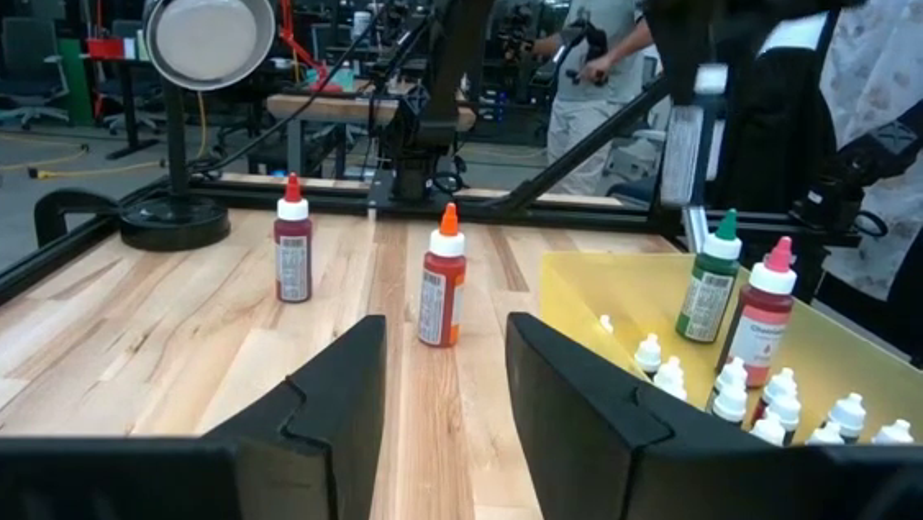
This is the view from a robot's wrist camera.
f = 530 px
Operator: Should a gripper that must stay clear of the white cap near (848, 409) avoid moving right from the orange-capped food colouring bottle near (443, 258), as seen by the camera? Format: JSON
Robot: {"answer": "yes"}
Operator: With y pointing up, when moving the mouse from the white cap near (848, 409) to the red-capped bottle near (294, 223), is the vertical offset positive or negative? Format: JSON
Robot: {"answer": "positive"}
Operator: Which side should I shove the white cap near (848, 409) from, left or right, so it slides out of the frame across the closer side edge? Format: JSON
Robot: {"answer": "left"}
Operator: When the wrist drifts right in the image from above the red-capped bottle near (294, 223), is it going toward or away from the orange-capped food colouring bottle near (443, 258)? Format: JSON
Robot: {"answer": "toward"}
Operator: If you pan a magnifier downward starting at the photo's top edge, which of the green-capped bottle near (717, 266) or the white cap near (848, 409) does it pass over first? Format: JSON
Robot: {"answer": "the green-capped bottle"}
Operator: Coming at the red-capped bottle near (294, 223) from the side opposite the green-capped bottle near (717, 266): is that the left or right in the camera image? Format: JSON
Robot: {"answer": "left"}
